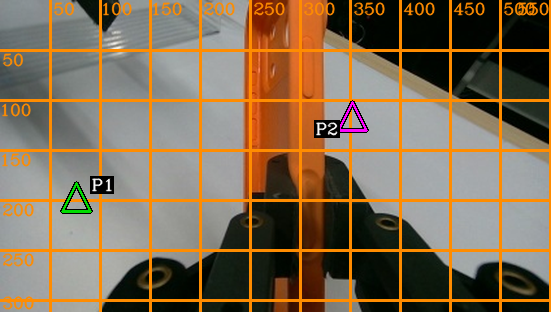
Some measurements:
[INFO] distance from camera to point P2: 29.7 centimetres
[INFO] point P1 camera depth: 18.1 centimetres
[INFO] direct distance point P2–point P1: 24.9 centimetres
